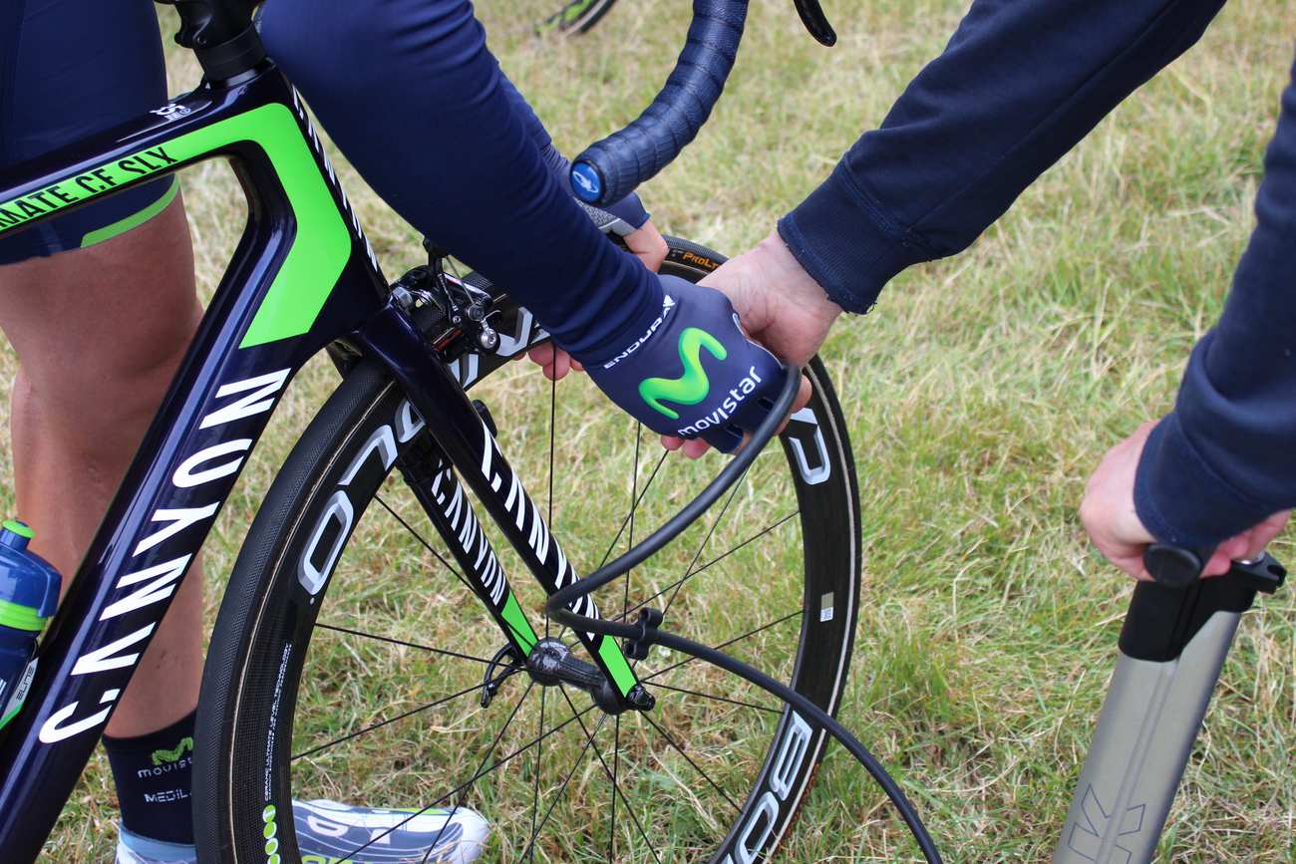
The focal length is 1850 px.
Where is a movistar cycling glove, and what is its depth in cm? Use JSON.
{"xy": [694, 370], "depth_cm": 105.8}
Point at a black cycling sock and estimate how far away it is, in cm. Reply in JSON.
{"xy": [156, 781], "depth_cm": 135.0}
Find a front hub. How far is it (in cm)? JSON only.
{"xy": [579, 675], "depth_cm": 124.6}
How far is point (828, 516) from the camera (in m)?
1.397
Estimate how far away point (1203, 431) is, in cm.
91.2
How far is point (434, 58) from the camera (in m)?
0.929
